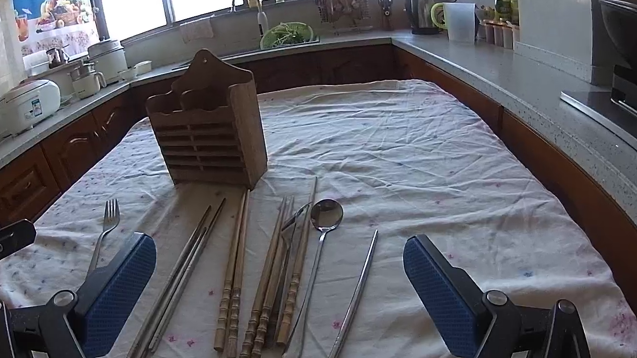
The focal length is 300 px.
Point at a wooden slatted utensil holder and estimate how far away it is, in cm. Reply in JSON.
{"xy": [207, 122], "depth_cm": 36.6}
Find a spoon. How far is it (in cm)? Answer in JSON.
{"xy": [327, 213], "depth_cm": 29.9}
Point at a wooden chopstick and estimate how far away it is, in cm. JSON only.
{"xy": [223, 319], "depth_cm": 20.7}
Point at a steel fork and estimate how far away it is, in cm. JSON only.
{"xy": [111, 219], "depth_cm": 37.0}
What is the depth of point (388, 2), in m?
1.486
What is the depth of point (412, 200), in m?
0.305
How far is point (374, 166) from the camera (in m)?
0.384
